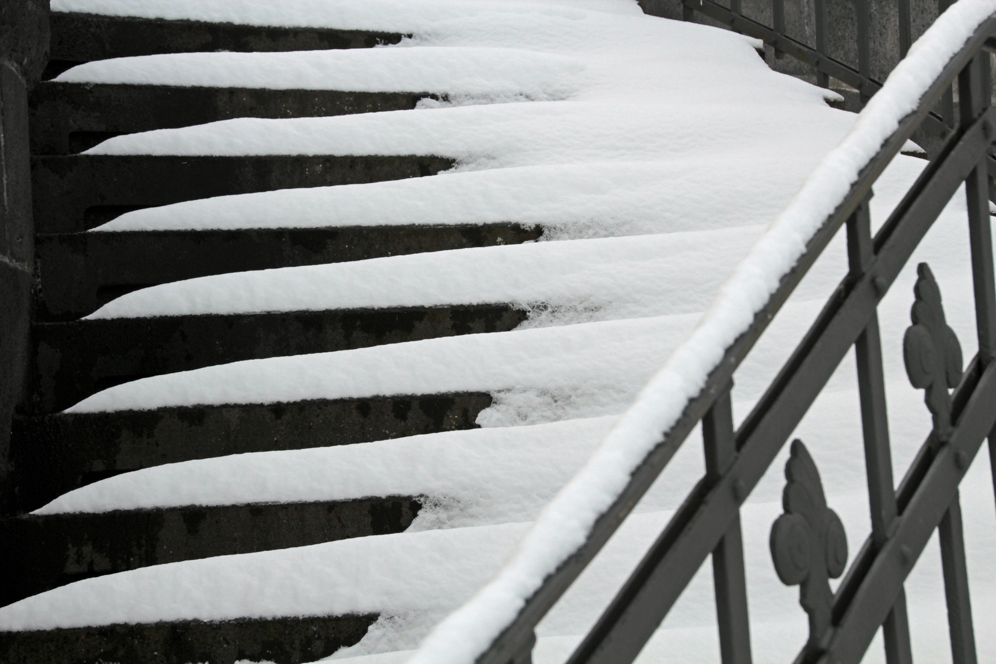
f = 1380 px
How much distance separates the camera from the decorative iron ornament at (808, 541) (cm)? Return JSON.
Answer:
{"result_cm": 147}
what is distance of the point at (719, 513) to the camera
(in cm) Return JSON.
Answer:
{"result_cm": 142}
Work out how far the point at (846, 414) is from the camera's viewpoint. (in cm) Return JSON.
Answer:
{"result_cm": 214}
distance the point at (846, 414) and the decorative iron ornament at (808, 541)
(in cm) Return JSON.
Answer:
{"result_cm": 71}
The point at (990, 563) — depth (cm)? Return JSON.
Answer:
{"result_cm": 196}
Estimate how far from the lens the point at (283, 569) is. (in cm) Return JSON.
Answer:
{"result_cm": 203}
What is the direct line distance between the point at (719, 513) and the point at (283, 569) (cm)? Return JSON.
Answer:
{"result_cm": 83}
